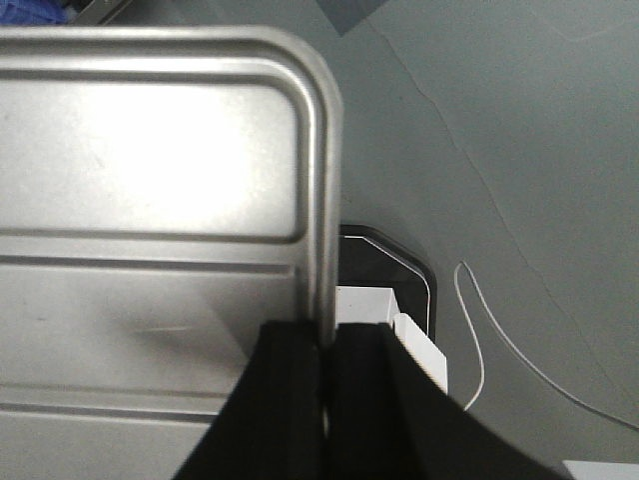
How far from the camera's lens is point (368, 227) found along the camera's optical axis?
3.768ft

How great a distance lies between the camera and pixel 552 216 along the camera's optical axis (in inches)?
35.28

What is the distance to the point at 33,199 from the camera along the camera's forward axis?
11.8 centimetres

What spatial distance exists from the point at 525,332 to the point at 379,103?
646 millimetres

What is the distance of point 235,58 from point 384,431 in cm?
7.7

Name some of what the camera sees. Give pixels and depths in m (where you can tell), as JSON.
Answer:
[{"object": "tray", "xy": [150, 150], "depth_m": 0.115}, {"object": "white cable", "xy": [478, 346]}, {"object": "dark-rimmed plate", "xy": [404, 265], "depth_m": 1.048}]

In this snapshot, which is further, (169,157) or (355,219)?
(355,219)

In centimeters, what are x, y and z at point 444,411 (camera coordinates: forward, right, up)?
(7.7, 2.0, -2.9)

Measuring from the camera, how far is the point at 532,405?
1270 mm

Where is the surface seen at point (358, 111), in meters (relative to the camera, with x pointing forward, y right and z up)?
(1.055, 0.090, 0.238)

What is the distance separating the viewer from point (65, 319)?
0.419 feet

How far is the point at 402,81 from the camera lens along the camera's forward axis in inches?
35.84

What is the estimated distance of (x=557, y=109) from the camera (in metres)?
0.891

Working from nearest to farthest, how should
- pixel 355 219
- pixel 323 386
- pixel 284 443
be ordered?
pixel 284 443
pixel 323 386
pixel 355 219

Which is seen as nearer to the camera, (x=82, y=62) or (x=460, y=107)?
(x=82, y=62)

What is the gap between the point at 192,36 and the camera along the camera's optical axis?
0.101 meters

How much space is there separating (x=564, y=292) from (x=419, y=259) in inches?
10.89

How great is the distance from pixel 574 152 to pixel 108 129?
3.087ft
